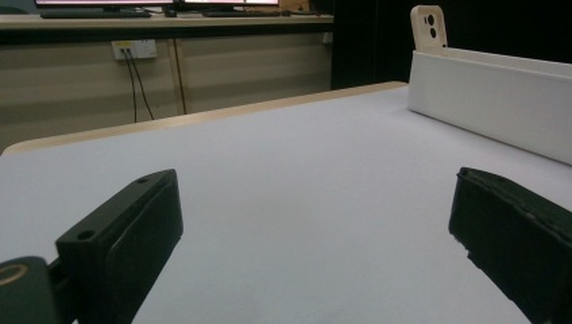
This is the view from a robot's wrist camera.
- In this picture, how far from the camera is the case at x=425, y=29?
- It's about 0.47 meters away.
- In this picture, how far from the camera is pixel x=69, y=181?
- It's about 0.29 meters away.
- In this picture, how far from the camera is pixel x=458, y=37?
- It's about 1.08 meters away.
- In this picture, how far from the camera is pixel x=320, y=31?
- It's about 1.33 meters away.
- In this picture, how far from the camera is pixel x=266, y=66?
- It's about 1.67 meters away.
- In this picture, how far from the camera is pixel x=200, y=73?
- It's about 1.48 meters away.
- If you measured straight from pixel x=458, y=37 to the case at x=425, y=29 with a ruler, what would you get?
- Estimated: 0.79 meters.
